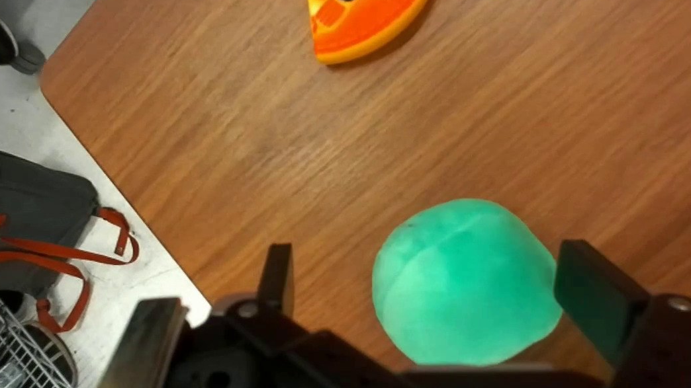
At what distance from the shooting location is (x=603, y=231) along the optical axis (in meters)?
0.206

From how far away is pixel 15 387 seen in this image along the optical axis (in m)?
0.999

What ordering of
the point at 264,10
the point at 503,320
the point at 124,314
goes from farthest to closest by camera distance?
1. the point at 124,314
2. the point at 264,10
3. the point at 503,320

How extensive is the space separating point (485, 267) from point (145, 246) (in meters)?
1.008

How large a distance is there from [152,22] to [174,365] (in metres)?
0.204

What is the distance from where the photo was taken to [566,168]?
20.8 cm

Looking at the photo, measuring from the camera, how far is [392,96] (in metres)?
0.224

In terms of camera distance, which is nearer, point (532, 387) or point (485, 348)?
point (532, 387)

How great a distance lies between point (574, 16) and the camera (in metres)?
0.207

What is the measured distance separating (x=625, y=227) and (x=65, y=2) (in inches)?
52.63

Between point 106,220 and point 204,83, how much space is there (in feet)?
3.069

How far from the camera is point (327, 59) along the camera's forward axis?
0.218 metres

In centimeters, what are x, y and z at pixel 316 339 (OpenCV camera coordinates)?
(-0.6, 2.9, 9.6)

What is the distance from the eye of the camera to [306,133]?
0.764ft

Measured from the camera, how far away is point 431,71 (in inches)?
8.66

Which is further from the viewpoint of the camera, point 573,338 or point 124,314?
point 124,314

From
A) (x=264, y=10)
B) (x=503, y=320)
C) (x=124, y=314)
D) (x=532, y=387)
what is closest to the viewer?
(x=532, y=387)

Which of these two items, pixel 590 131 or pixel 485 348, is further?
pixel 590 131

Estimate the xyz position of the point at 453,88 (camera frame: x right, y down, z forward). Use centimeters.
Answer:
(4.8, -4.7, 21.8)

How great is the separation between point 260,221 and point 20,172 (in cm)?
90.1

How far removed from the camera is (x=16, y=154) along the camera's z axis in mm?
1163

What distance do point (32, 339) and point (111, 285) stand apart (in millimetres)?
191

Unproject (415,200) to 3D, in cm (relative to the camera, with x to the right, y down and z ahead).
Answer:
(3.2, 0.3, 22.2)
